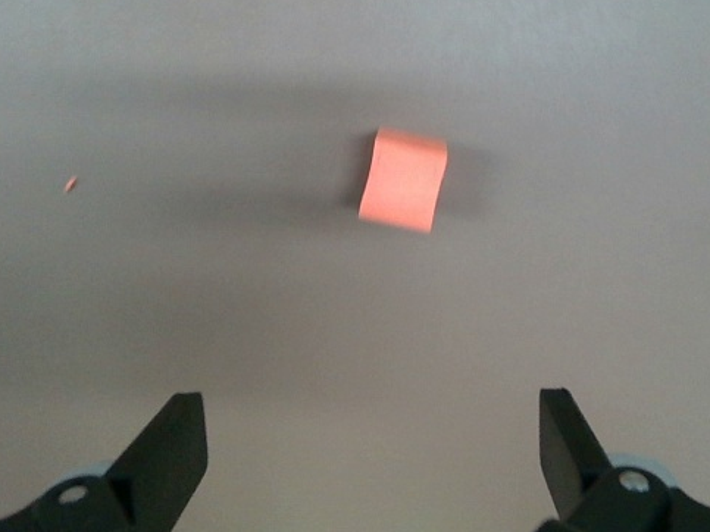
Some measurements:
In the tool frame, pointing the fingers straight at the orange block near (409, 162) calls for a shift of 1 cm to the right and 5 cm up.
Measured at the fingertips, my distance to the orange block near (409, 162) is 30 cm.
